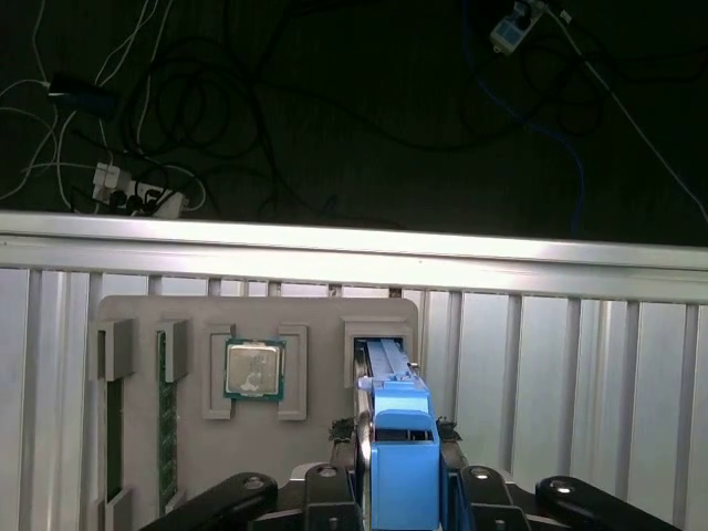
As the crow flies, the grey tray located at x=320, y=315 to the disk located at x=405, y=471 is 15.7 centimetres.
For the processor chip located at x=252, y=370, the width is 3.6 centimetres.
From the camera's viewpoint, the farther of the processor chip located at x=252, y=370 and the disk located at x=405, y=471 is the processor chip.
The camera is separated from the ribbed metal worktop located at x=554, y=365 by 28.6 centimetres.
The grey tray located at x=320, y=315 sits 27.8 centimetres from the camera.
